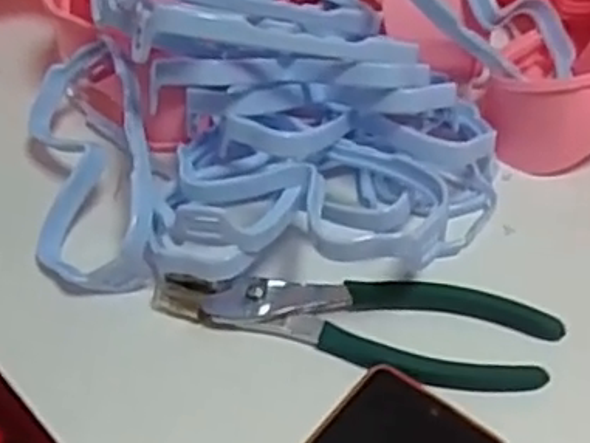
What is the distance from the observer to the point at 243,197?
47.1 centimetres

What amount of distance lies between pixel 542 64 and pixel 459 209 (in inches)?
4.83

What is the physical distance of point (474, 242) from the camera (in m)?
0.49

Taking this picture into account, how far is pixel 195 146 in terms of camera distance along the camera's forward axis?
1.628 ft

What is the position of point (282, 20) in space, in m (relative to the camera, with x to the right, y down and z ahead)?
(-0.006, -0.105, 0.481)

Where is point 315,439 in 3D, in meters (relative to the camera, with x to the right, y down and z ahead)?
(0.009, 0.101, 0.400)

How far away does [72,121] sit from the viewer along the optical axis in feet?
1.85

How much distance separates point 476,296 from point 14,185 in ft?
0.92

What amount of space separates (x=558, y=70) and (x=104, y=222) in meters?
0.29

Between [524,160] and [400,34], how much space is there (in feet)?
0.34

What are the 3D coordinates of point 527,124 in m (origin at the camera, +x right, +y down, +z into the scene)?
(0.135, -0.056, 0.514)

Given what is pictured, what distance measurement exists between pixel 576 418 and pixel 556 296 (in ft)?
0.24

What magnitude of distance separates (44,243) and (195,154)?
3.78 inches

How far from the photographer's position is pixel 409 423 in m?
0.40

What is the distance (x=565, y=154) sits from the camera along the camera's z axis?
51.7cm

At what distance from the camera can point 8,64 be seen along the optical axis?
1.997ft

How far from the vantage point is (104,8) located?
1.593ft

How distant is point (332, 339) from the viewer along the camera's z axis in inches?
17.40
